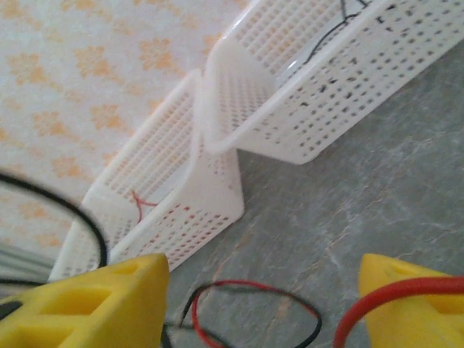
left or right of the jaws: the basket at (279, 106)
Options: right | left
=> right
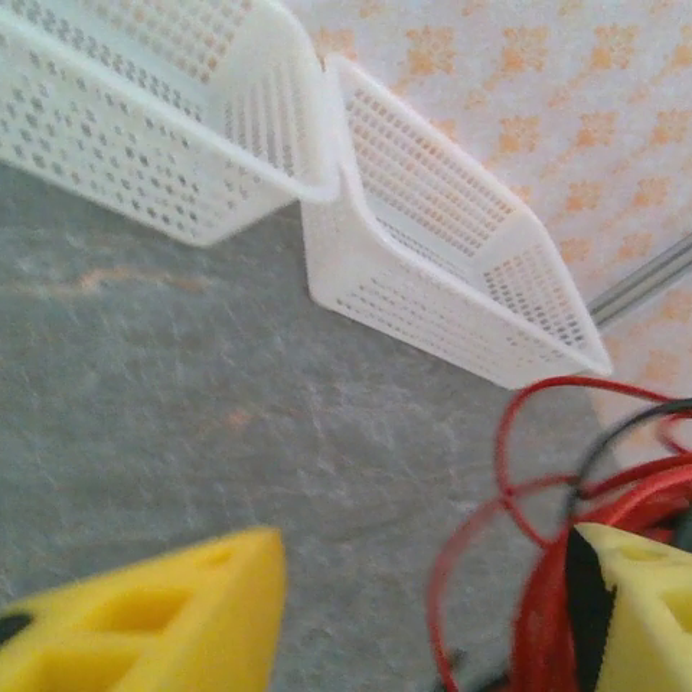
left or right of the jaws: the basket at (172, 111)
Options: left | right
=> left
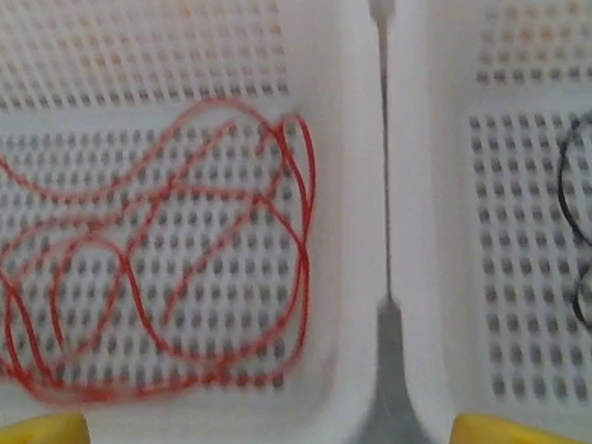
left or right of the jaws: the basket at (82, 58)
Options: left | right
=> left
